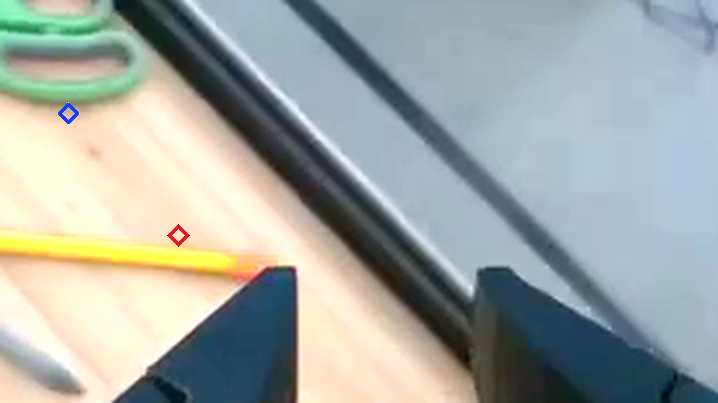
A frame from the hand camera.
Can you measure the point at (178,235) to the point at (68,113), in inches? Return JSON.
{"value_in": 2.9}

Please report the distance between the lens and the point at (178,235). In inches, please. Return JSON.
{"value_in": 14.4}

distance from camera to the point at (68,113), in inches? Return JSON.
{"value_in": 14.4}

